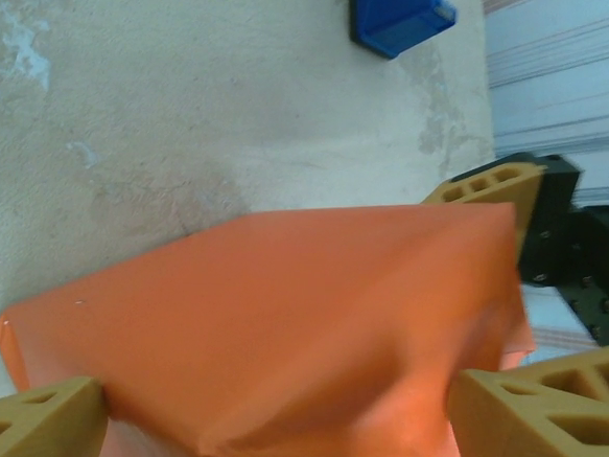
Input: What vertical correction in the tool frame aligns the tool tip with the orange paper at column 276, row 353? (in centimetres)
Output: up 1.3 cm
